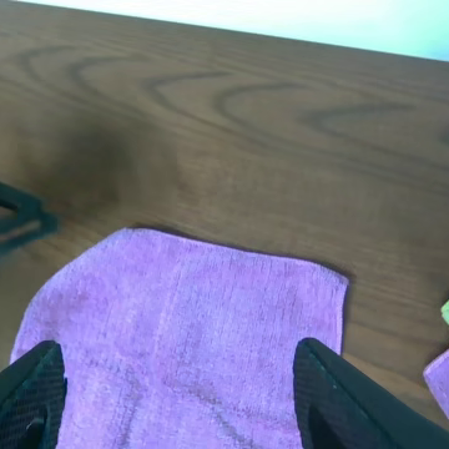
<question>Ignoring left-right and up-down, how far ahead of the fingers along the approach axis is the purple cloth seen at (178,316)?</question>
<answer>Close to 24.3 cm.</answer>
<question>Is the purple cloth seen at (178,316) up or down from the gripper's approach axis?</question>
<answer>You'd move down.</answer>
